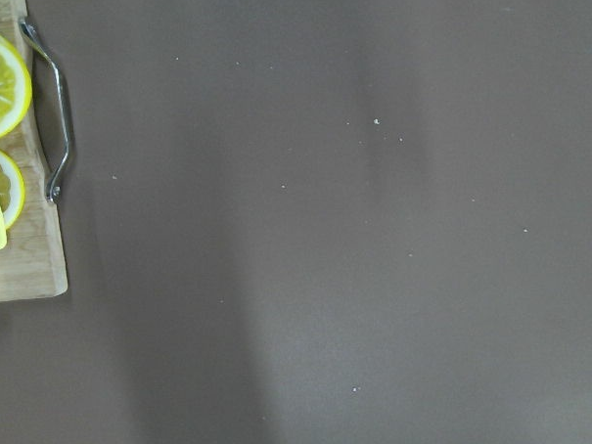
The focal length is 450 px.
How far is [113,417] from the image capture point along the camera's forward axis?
0.317 meters

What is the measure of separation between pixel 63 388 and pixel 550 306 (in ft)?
1.119

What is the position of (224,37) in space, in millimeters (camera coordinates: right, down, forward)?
(-46, -119, 293)

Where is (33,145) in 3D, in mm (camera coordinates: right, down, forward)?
(-167, -49, 288)

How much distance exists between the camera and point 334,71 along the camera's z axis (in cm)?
29.4

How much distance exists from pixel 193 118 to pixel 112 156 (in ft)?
0.197

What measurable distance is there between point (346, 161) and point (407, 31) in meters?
0.091

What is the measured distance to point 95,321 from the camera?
1.021 feet

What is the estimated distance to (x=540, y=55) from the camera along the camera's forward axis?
0.290m

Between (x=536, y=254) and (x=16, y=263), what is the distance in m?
0.342

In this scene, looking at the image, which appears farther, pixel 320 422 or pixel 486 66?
pixel 320 422

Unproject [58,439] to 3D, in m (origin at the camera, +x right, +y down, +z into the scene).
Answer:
(-0.169, 0.155, 0.319)

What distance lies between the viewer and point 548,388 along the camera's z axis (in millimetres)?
311

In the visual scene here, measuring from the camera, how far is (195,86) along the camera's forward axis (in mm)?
296

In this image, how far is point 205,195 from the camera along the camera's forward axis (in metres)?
0.302

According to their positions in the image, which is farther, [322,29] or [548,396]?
[548,396]

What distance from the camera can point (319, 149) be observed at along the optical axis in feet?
0.979

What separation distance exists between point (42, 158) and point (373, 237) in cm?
22.3

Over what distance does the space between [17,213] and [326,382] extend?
230 millimetres

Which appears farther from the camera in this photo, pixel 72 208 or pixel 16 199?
pixel 72 208

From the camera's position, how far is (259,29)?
29.2 cm
